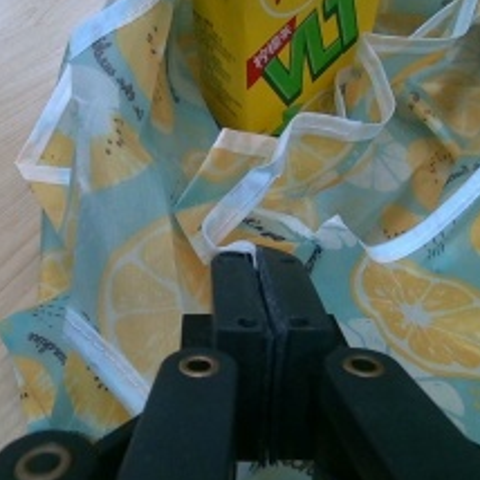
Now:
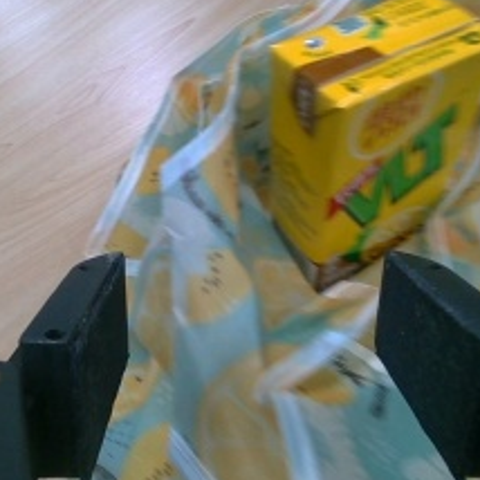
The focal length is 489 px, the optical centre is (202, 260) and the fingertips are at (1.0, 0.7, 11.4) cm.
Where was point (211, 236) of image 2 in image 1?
[119, 102]
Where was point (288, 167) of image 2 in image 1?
[211, 40]
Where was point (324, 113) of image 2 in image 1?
out of view
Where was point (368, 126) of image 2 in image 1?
out of view
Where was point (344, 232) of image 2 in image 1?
[271, 109]
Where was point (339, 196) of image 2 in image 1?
[257, 59]
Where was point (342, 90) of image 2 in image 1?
out of view
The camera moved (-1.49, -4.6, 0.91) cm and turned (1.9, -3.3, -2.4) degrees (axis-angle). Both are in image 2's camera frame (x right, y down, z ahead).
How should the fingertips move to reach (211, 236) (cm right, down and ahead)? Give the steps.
Match in image 1: (119, 102)
Lens distortion: small
Without the rotation = (119, 102) rotated by (-1.9, 3.3, 2.4) degrees = (155, 118)
Shift in y = 118 - 236 = -118 px
Pixels from centre = 118 - 260 = -142 px
Depth = (focal length * move down - pixels from centre * move ahead) / shift = (489 * (-4.6) - (-142) * 0.91) / (-118) = (-2249.4 - (-129.22)) / (-118) = -2120.18 / (-118) = 18.0 cm
Right of the camera = (x - centre x) * depth / focal length = (211 - 202) * 18.0 / 489 = 0.3 cm
Down from the camera = (y - centre y) * depth / focal length = (236 - 260) * 18.0 / 489 = -0.9 cm
From the fingertips = (right, down, depth) - fingertips = (0.3, -0.9, 18.0) - (1.0, 0.7, 11.4) = (-0.7, -1.6, 6.6) cm
Would the fingertips close on that exact spot? no
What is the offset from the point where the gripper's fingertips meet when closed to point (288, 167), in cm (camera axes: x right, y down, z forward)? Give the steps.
Match in image 1: (211, 40)
Lens distortion: small
Without the rotation = (211, 40) rotated by (-1.9, 3.3, 2.4) degrees = (248, 60)
Shift in y = 60 - 167 = -107 px
Pixels from centre = 60 - 260 = -200 px
Depth = (focal length * move down - pixels from centre * move ahead) / shift = (489 * (-4.6) - (-200) * 0.91) / (-107) = (-2249.4 - (-182)) / (-107) = -2067.4 / (-107) = 19.3 cm
Right of the camera = (x - centre x) * depth / focal length = (288 - 202) * 19.3 / 489 = 3.4 cm
Down from the camera = (y - centre y) * depth / focal length = (167 - 260) * 19.3 / 489 = -3.7 cm
From the fingertips = (right, down, depth) - fingertips = (3.4, -3.7, 19.3) - (1.0, 0.7, 11.4) = (2.4, -4.4, 7.9) cm
Would the fingertips close on that exact spot? no
